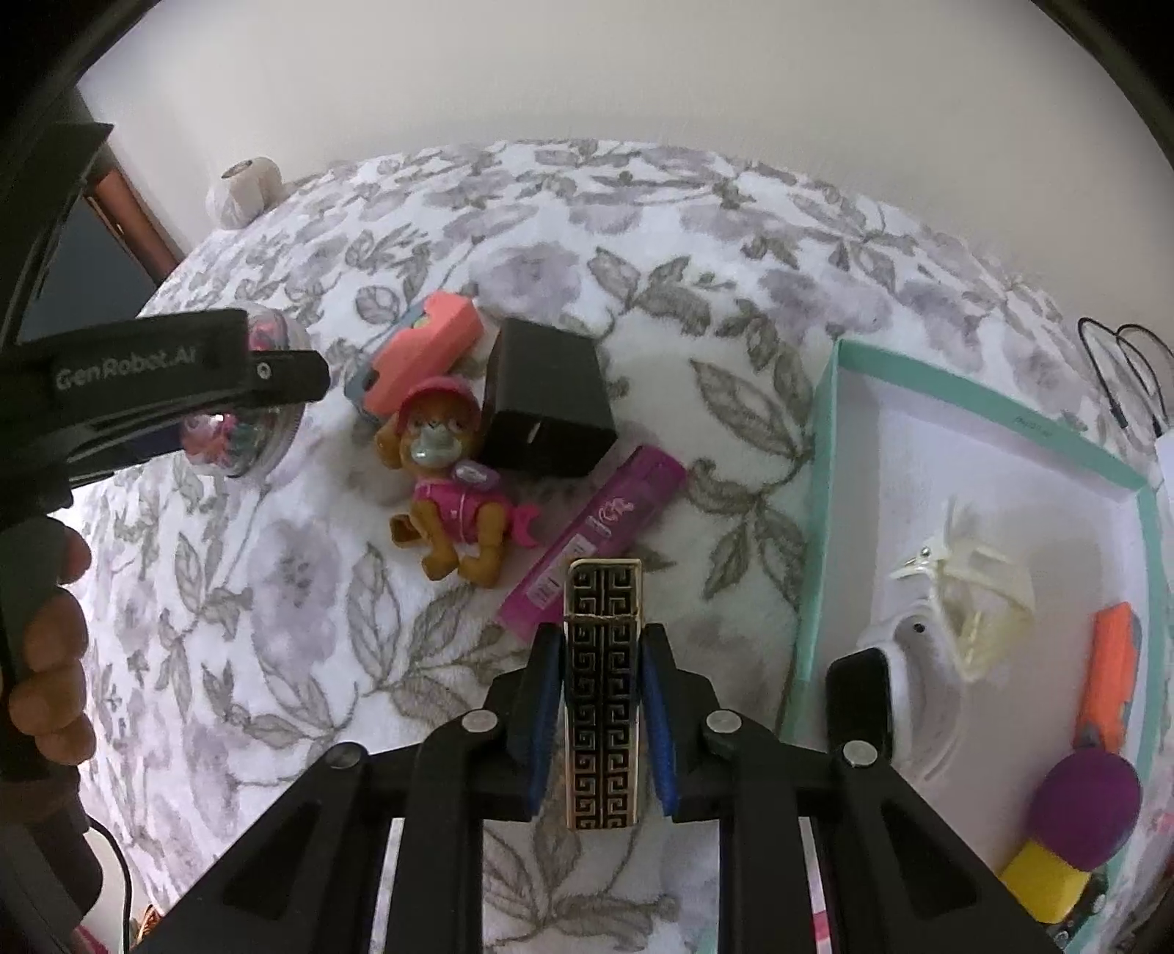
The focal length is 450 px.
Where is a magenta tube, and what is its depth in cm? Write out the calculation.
Position in the image: (602, 528)
Endpoints: (512, 630), (671, 456)
Apparent size = sqrt((671 - 512)^2 + (630 - 456)^2) = 236 px
Real size: about 8.1 cm
Distance from the camera = focal length * real size / apparent size = 450 * 8.1 / 236 = 15.4 cm
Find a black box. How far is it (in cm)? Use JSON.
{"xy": [547, 395], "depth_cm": 14.4}
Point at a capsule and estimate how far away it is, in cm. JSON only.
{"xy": [243, 447], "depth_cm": 11.7}
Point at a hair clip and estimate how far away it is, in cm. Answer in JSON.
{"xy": [977, 587], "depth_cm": 9.5}
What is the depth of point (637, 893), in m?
0.111
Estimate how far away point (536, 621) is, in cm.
14.1
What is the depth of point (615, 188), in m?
0.249
